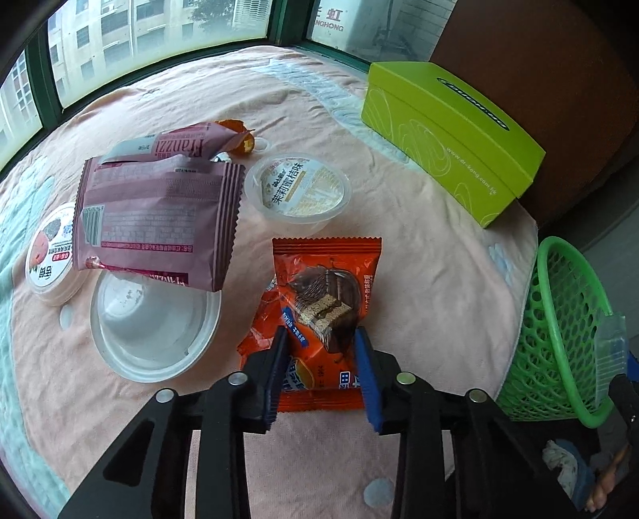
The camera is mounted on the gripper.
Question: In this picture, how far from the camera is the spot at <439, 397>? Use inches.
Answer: 2.8 inches

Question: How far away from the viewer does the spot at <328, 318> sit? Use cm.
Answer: 11.4 centimetres

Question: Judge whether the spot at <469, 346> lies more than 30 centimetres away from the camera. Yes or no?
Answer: no

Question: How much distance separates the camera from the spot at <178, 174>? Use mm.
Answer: 90 millimetres

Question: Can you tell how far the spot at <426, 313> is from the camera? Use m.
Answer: 0.162 metres

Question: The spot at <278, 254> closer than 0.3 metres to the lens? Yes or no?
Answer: yes

